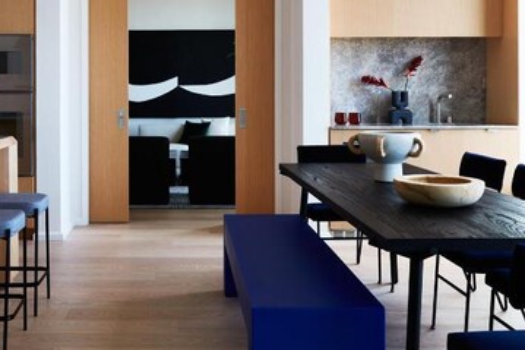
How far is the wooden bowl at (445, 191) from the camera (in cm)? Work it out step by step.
Opposite edges: (393, 186), (483, 193)
True size ~ 30.7 cm
Apparent size = sqrt((483 - 393)**2 + (193 - 186)**2) = 90 px
Focal length ~ 670 px
Distance = focal length * true size / apparent size = 670 * 30.7 / 90 = 228.5 cm
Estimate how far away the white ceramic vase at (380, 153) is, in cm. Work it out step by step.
Opposite edges: (347, 145), (423, 145)
True size ~ 32.6 cm
Apparent size = 423 - 347 = 76 px
Distance = focal length * true size / apparent size = 670 * 32.6 / 76 = 287.4 cm
